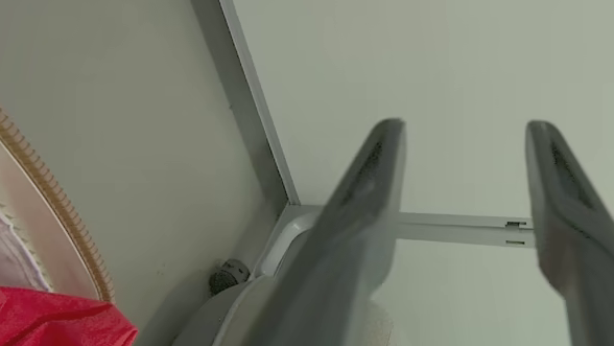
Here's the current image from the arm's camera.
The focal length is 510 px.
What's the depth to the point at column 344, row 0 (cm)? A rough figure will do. 69 cm.
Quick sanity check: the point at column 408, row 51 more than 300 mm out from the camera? Yep.
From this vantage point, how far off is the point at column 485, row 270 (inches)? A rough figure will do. 39 in.
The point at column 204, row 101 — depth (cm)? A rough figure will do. 86 cm.
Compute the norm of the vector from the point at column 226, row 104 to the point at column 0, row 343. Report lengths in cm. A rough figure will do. 53 cm.
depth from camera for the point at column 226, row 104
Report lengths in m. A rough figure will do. 0.91 m.
